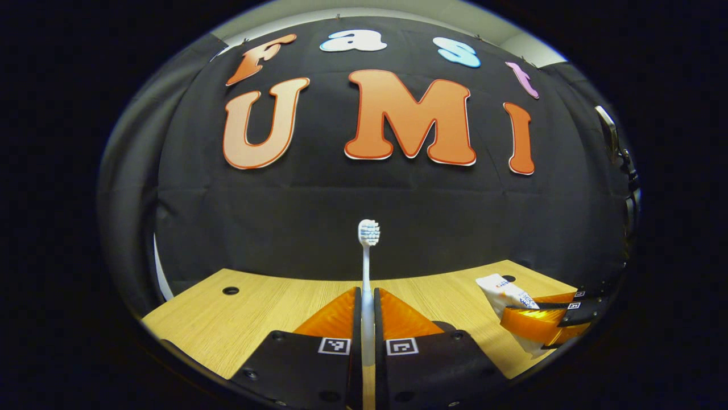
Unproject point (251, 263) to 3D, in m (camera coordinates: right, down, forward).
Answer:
(-0.315, 0.180, 0.419)

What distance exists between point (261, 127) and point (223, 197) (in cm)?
23.0

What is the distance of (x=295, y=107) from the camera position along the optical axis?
352mm

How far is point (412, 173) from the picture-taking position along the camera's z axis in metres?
0.404

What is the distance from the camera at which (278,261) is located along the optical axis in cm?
42.6

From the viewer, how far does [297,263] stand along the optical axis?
1.410ft

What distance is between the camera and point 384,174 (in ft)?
1.319

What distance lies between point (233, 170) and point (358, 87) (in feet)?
1.288

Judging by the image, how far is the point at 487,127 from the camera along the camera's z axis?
38.8 cm

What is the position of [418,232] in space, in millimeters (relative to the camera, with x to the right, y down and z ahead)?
(136, 69, 432)

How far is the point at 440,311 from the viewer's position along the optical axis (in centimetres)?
29.9

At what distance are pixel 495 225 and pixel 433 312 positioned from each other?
34.7cm

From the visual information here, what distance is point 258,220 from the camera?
15.92 inches

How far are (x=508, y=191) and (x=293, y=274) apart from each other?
0.686 metres

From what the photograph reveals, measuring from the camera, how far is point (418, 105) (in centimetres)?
36.1

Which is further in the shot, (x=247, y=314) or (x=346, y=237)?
(x=346, y=237)

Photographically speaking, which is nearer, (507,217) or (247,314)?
(247,314)

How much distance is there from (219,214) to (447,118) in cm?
67.1

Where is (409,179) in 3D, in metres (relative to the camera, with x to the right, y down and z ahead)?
(0.107, -0.075, 0.407)

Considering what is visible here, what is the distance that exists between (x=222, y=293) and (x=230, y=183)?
32.5cm
